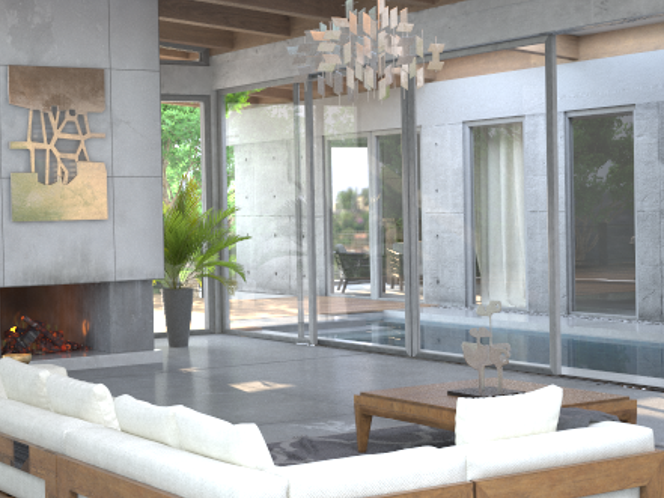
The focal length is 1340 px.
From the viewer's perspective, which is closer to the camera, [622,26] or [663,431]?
[663,431]

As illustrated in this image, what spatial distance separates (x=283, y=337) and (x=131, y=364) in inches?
92.1

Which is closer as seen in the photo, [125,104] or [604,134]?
[125,104]

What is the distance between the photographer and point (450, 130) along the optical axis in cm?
1184

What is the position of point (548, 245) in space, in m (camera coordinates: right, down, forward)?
(1.73, -0.02, 10.91)

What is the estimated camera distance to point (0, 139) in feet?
37.0

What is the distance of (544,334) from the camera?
1100cm

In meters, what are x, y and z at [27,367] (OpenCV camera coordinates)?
(-1.43, 0.56, 6.20)

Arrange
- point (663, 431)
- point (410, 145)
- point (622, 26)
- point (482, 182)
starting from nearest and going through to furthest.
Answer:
point (663, 431)
point (482, 182)
point (410, 145)
point (622, 26)

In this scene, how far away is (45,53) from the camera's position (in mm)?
11506

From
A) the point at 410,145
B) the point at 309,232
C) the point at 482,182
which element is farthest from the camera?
the point at 309,232

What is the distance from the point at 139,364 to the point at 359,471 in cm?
775

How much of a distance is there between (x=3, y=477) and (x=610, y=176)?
1135 centimetres

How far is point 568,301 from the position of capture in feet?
54.3

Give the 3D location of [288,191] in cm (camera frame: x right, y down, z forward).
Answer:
(-46, -59, 1382)

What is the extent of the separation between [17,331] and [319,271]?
3.16 meters

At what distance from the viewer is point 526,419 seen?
5.15 meters

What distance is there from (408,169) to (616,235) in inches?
176

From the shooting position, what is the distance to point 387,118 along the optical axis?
12.6m

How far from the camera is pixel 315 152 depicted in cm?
1354

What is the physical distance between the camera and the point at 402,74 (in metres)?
6.78

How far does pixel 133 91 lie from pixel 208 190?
3029 mm

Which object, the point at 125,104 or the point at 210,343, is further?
the point at 210,343
